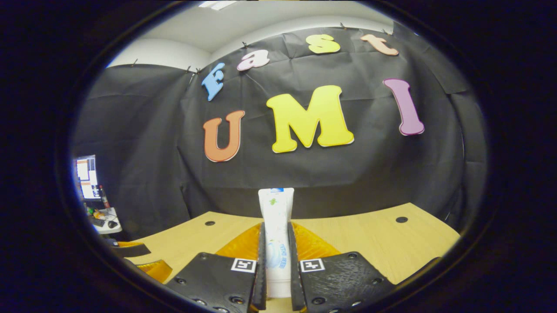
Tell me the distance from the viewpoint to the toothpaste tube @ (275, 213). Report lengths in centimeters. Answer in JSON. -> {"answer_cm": 13.6}
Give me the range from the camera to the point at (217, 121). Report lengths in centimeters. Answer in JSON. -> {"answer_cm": 71.1}
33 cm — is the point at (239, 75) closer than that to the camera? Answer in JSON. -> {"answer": false}
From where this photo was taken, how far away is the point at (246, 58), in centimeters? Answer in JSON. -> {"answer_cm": 72.3}
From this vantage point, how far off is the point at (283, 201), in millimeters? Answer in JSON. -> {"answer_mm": 146}
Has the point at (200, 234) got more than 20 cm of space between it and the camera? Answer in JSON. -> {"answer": true}
